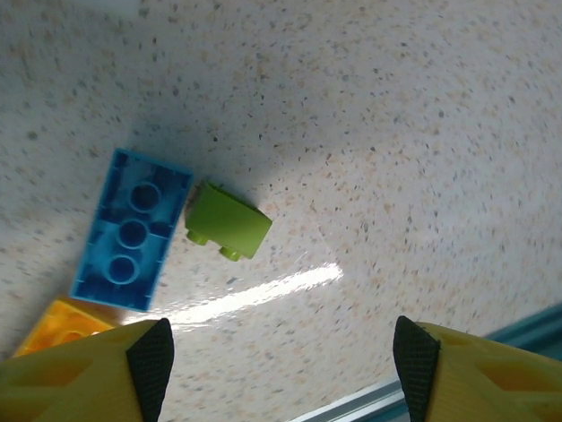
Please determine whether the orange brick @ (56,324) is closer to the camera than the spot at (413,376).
no
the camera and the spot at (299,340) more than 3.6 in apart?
yes
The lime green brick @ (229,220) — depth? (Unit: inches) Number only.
5.6
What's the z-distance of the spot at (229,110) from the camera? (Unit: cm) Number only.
16.6
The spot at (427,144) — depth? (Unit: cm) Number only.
19.8
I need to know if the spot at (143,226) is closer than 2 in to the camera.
no
